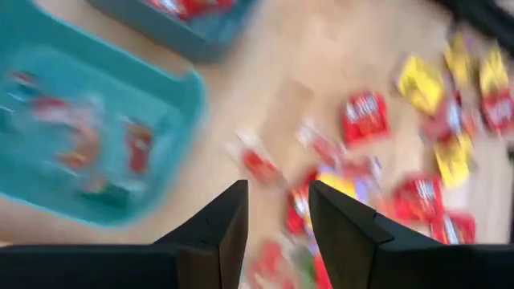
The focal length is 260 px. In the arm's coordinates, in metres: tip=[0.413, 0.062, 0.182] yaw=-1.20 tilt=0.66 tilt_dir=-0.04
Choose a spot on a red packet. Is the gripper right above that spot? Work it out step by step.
Red packet: pixel (365, 113)
Where the gripper would land: (219, 205)
Error right in the image ≈ 0.190 m
Error up in the image ≈ 0.121 m
Image right, in the arm's axes = (cos(yaw), sin(yaw)) = (cos(-1.20), sin(-1.20)) = (0.362, -0.932)
Image up, in the arm's axes = (-sin(yaw), cos(yaw)) = (0.932, 0.362)
Move = error right × image right + error up × image up = 0.190 × (0.362, -0.932) + 0.121 × (0.932, 0.362) = (0.182, -0.133) m
New position = tip + move = (0.413, 0.062) + (0.182, -0.133) = (0.595, -0.071) m
Distance to move = √(0.182² + (-0.133)²) = 0.225 m
Lined up (within 0.02 m)? 0.225 ≥ 0.02, so no
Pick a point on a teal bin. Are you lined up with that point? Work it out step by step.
Teal bin: pixel (83, 71)
Where the gripper would land: (219, 205)
Error right in the image ≈ -0.146 m
Error up in the image ≈ 0.133 m
Image right, in the arm's axes = (cos(yaw), sin(yaw)) = (cos(-1.20), sin(-1.20)) = (0.362, -0.932)
Image up, in the arm's axes = (-sin(yaw), cos(yaw)) = (0.932, 0.362)
Move = error right × image right + error up × image up = -0.146 × (0.362, -0.932) + 0.133 × (0.932, 0.362) = (0.071, 0.184) m
New position = tip + move = (0.413, 0.062) + (0.071, 0.184) = (0.484, 0.246) m
Distance to move = √(0.071² + 0.184²) = 0.197 m
Lined up (within 0.02 m)? 0.197 ≥ 0.02, so no
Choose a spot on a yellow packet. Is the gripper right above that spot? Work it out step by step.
Yellow packet: pixel (420, 80)
Where the gripper would land: (219, 205)
Error right in the image ≈ 0.298 m
Error up in the image ≈ 0.187 m
Image right, in the arm's axes = (cos(yaw), sin(yaw)) = (cos(-1.20), sin(-1.20)) = (0.362, -0.932)
Image up, in the arm's axes = (-sin(yaw), cos(yaw)) = (0.932, 0.362)
Move = error right × image right + error up × image up = 0.298 × (0.362, -0.932) + 0.187 × (0.932, 0.362) = (0.282, -0.210) m
New position = tip + move = (0.413, 0.062) + (0.282, -0.210) = (0.695, -0.148) m
Distance to move = √(0.282² + (-0.210)²) = 0.352 m
Lined up (within 0.02 m)? 0.352 ≥ 0.02, so no
